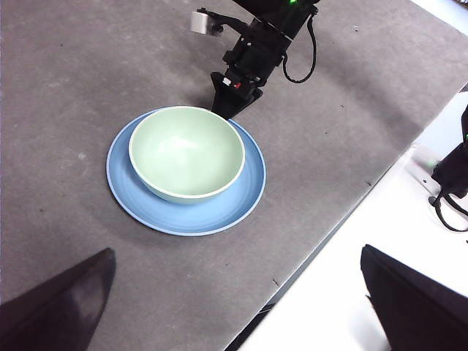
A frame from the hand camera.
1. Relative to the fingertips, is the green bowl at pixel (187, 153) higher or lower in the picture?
In the picture, the green bowl at pixel (187, 153) appears higher than the fingertips.
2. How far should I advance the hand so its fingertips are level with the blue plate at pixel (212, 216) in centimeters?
About 26.3 cm along the axis.
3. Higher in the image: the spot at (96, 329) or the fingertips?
In the image, the fingertips appear higher than the spot at (96, 329).
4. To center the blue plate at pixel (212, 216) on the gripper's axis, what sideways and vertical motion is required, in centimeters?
Move the gripper 3.5 cm left and 12.0 cm down.
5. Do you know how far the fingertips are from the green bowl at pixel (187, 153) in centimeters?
35.0 cm, roughly.
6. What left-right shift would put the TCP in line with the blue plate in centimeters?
Just about 3.5 cm left.
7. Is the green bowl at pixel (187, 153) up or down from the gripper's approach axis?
To aim directly at the green bowl at pixel (187, 153), the end effector must shift, in its own frame, down.
